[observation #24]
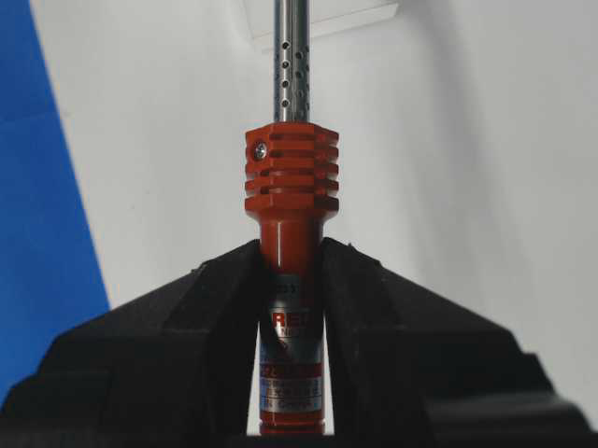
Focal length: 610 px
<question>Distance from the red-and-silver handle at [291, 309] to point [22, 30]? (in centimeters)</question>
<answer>18.7</answer>
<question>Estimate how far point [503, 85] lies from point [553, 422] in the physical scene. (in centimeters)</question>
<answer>19.4</answer>
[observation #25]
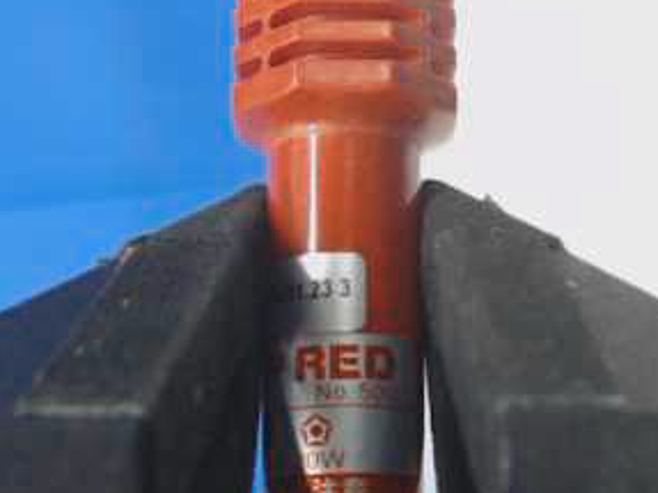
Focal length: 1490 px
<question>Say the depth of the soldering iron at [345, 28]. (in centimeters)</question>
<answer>14.9</answer>
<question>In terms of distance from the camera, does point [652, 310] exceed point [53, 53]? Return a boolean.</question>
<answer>false</answer>
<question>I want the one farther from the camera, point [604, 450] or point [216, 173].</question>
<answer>point [216, 173]</answer>
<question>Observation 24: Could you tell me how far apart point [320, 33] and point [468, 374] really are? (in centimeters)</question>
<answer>18.5</answer>
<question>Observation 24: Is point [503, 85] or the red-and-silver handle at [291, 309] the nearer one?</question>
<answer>red-and-silver handle at [291, 309]</answer>
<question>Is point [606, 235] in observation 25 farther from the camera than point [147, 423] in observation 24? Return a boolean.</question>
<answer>true</answer>
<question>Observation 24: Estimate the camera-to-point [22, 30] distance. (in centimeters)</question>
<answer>25.4</answer>
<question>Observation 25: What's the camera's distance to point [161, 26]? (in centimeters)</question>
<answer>26.5</answer>
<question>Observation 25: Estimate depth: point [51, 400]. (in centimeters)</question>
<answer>9.1</answer>
